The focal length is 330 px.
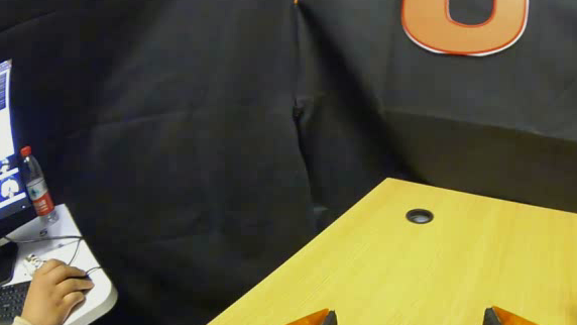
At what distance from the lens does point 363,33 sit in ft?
2.083

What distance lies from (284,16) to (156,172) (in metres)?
0.477

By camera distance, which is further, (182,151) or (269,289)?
(182,151)

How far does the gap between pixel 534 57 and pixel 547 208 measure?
1.125 feet

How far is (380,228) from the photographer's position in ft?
1.656

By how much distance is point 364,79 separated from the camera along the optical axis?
661 millimetres

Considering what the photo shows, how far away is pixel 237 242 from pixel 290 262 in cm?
36.2

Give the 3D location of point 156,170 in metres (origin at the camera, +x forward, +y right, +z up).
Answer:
(0.657, -0.293, -0.013)

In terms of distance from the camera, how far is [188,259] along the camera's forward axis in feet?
2.390

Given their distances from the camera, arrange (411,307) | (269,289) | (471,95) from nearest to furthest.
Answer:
(411,307)
(269,289)
(471,95)

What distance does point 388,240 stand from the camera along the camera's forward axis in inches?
18.36

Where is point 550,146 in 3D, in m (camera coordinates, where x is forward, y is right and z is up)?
(0.431, 0.459, 0.041)

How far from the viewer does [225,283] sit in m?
0.786

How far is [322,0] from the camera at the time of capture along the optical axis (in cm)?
65.9

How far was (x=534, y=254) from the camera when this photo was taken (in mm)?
351

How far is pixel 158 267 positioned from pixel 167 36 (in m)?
0.563

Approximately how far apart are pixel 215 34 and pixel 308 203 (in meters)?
0.535

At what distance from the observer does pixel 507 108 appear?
47.7cm

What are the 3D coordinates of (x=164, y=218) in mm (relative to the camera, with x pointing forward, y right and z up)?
(686, -292, -131)

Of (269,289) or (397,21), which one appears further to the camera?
(397,21)

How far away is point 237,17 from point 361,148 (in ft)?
1.500

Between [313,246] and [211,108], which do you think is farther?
[211,108]

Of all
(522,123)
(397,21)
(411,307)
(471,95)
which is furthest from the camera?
(397,21)
